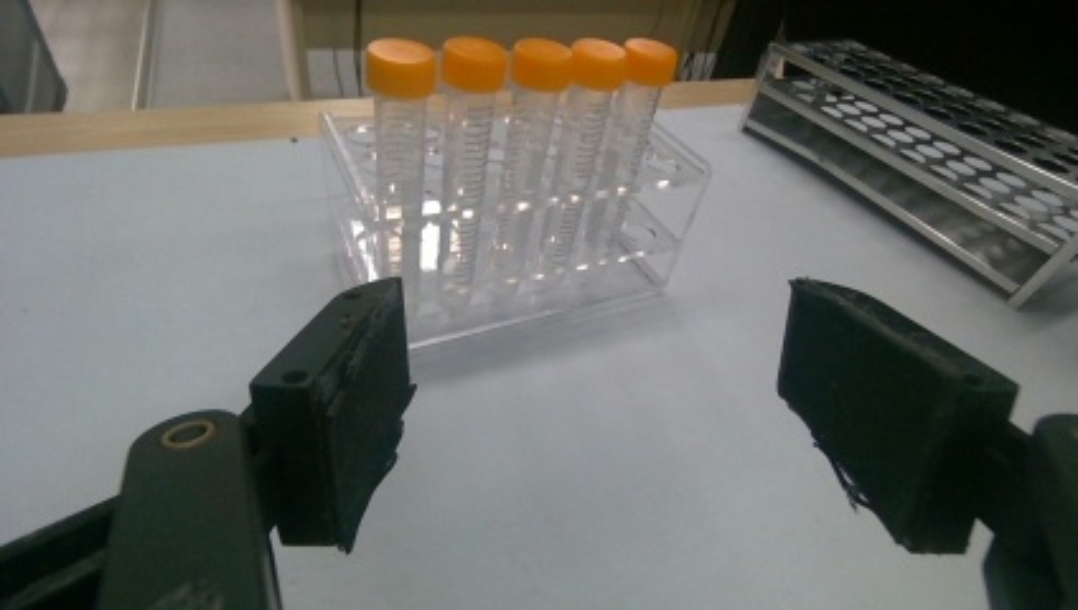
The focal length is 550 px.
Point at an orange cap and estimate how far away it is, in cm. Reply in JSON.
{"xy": [402, 69], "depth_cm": 16.0}
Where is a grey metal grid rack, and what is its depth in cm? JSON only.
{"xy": [959, 163], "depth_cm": 36.2}
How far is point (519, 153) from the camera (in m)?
0.205
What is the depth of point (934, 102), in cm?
37.3
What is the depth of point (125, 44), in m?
2.022
